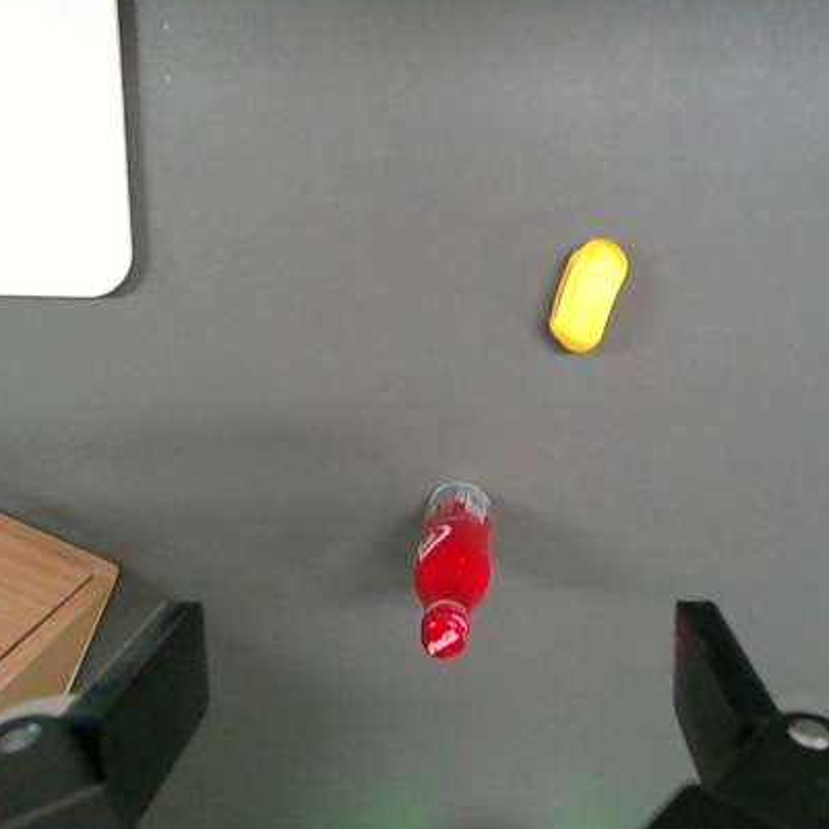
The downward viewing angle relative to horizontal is 73 deg.
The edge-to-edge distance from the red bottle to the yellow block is 5.3 inches.
